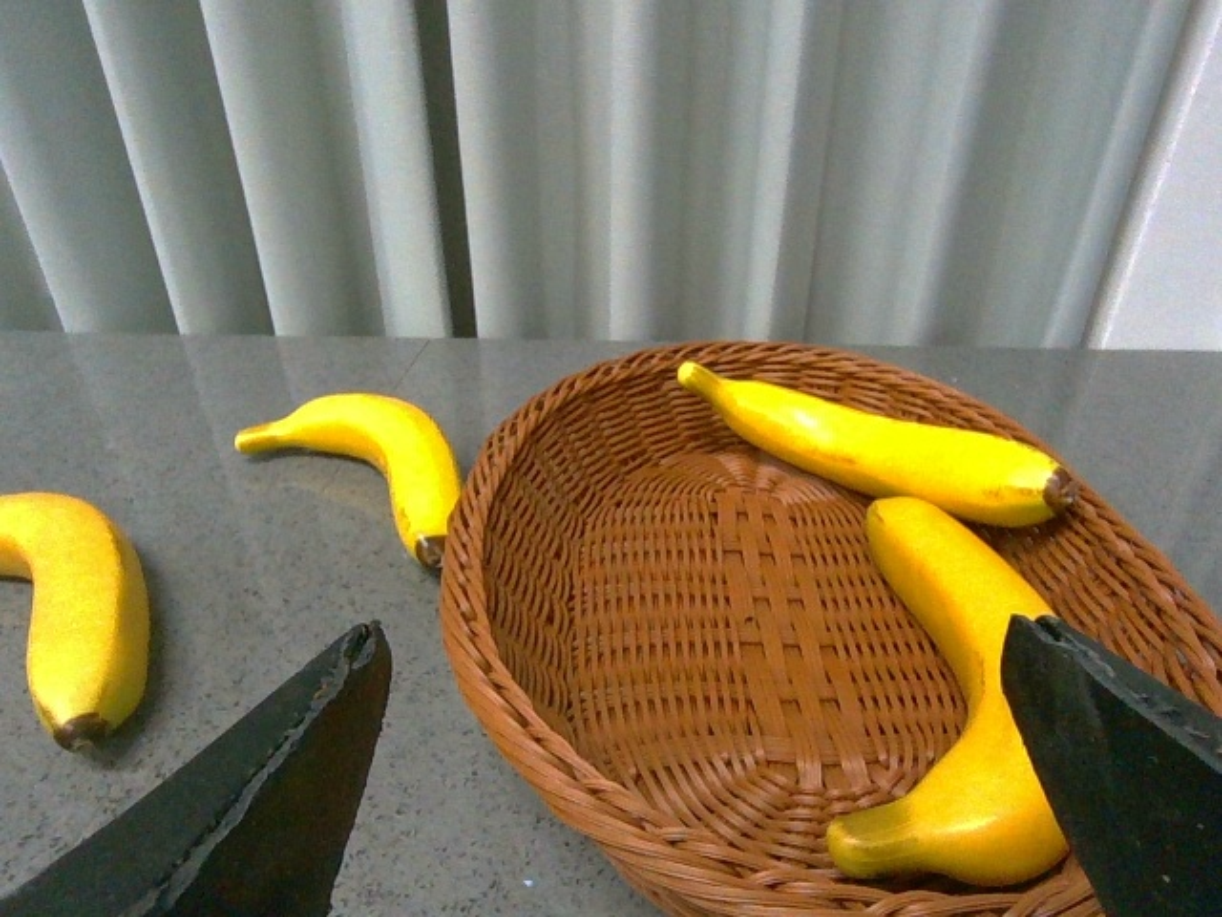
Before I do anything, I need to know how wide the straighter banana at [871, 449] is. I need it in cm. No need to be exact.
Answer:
4
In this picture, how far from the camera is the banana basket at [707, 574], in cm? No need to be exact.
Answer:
35
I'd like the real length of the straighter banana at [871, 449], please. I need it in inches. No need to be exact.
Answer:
7
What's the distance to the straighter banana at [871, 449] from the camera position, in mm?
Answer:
367
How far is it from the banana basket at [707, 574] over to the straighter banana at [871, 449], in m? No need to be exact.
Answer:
0.10
